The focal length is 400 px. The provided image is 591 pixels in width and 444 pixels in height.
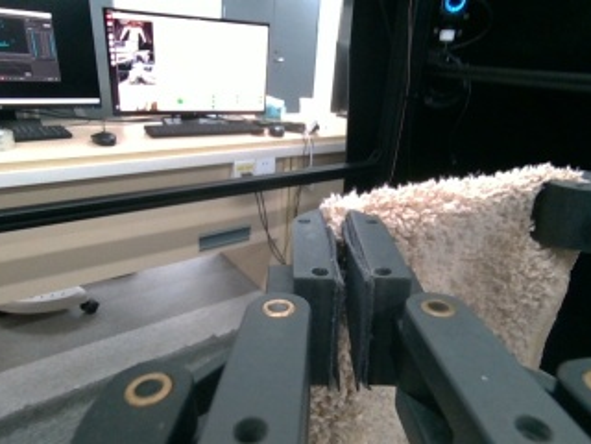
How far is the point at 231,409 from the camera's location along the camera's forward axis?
4.8 cm

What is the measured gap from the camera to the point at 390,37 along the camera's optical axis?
48.58 inches

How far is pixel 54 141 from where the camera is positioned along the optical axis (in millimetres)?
1216

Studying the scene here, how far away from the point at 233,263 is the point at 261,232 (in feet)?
1.758

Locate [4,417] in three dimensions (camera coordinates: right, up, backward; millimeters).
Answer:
(-856, -574, -1167)

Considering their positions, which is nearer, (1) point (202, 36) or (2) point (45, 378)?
(2) point (45, 378)

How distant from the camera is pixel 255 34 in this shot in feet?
5.264

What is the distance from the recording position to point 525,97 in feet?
3.723

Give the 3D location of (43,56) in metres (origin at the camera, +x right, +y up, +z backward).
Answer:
(-0.828, 0.543, -1.303)

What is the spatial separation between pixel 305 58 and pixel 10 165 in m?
4.489

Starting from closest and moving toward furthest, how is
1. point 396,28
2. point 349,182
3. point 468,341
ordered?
point 468,341 < point 396,28 < point 349,182

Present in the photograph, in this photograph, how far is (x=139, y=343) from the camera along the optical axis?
1.486m

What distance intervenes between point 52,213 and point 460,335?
905mm

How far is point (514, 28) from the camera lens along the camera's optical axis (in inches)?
43.78

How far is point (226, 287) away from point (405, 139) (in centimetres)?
104.4

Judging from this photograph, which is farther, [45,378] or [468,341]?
[45,378]

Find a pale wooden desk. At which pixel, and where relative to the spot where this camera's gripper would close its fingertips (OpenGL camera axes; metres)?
(89, 156), offset (-0.592, 0.193, -1.015)

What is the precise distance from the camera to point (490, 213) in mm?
149
